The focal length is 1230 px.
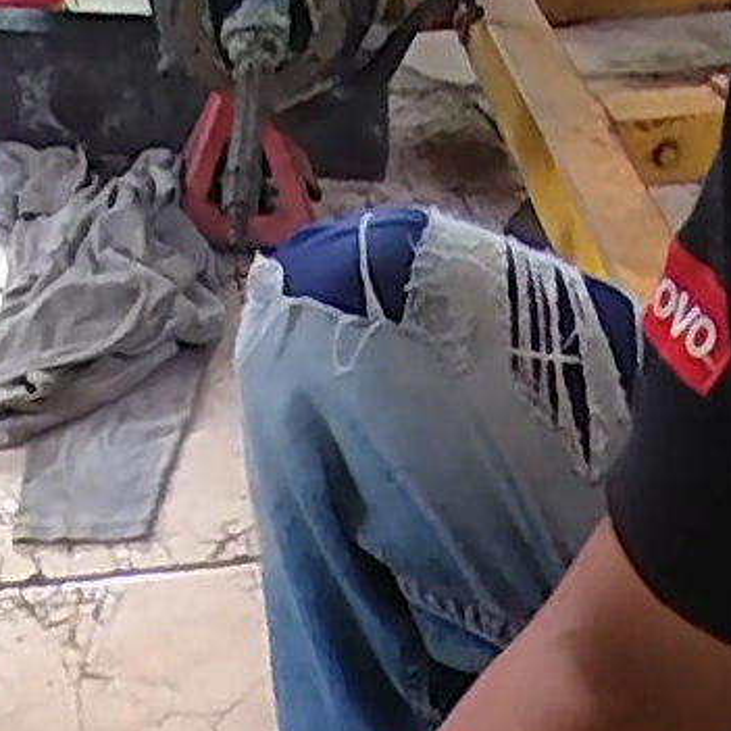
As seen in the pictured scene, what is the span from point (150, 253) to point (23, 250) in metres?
0.138

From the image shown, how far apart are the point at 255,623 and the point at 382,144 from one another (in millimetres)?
614

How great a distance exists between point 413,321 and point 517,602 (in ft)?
0.342

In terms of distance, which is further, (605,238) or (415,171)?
(415,171)

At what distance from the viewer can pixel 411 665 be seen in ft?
1.531

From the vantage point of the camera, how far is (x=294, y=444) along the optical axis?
17.84 inches

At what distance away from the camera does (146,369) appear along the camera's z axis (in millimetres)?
1036

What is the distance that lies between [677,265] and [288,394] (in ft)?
0.580

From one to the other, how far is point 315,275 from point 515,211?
0.815 meters

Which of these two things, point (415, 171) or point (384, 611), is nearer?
point (384, 611)

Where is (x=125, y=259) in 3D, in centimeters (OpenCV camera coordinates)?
(-21.3, -9.5, 108.7)

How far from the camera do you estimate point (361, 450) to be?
1.476 feet

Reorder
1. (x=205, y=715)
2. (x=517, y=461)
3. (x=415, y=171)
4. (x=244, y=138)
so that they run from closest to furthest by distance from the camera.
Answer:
(x=517, y=461), (x=205, y=715), (x=244, y=138), (x=415, y=171)

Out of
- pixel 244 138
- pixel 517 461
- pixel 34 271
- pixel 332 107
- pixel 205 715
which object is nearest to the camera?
pixel 517 461

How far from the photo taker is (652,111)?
106.0 centimetres

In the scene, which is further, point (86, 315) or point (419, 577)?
point (86, 315)

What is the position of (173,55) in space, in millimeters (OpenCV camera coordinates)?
(-143, -231, 921)

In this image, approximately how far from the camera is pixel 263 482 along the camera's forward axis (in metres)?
0.493

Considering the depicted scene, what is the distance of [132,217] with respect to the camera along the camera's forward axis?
3.645 ft

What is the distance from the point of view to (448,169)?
1258 millimetres

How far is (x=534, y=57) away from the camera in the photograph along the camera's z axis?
1.152 meters

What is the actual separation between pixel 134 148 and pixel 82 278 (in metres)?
0.216

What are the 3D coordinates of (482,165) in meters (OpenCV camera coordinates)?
(0.119, -0.205, 1.289)
